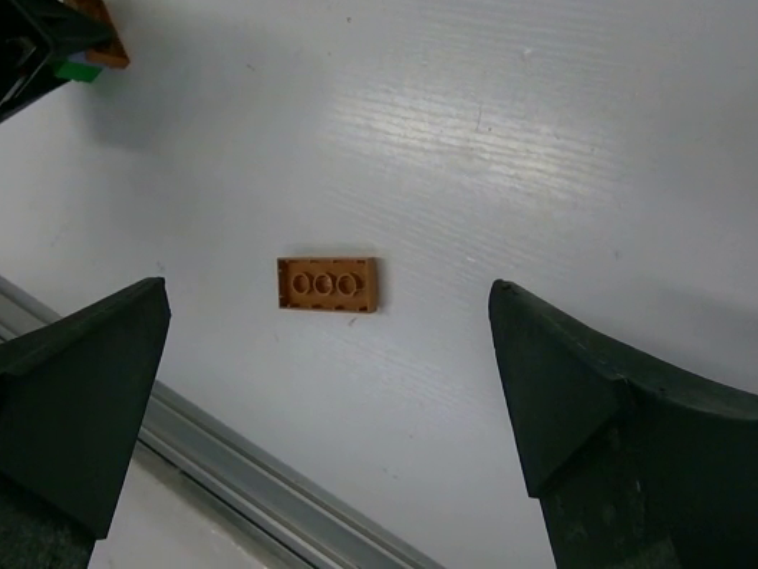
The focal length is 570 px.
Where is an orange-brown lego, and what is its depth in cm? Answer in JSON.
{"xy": [340, 285], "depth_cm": 33.1}
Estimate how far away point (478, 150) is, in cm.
29.6
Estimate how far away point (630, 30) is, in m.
0.260
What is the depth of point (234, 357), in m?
0.382
